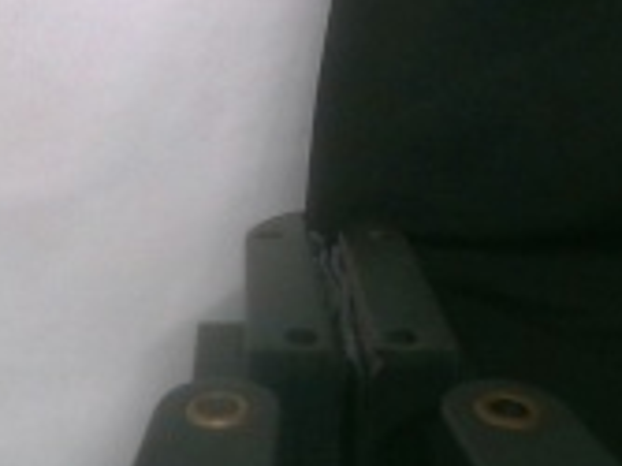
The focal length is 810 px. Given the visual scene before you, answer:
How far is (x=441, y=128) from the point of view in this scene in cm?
13.5

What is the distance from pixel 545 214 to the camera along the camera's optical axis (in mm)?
145

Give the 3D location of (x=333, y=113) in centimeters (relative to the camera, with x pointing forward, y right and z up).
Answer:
(12.6, 0.3, 1.8)

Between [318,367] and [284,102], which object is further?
[284,102]

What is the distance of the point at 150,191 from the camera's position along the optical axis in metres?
0.125

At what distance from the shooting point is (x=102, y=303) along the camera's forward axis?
0.118m

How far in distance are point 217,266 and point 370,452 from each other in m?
0.053

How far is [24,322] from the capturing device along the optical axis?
114 mm

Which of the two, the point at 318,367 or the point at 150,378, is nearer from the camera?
the point at 318,367

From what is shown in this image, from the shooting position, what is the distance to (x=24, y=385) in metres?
0.112

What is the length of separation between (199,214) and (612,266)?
7.8 cm

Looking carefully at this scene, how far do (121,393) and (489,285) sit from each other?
6.3 centimetres

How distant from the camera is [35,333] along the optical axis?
11.4 cm

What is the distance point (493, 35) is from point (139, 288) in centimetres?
7.7

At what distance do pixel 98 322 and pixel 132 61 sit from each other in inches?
1.66

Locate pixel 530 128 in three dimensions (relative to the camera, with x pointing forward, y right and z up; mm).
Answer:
(145, 38, 18)

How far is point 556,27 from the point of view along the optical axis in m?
0.155

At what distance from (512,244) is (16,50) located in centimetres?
8.7

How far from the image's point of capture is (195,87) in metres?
0.131

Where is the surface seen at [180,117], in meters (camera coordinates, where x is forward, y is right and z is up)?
(0.129, -0.021, 0.019)

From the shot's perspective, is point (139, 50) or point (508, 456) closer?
point (508, 456)
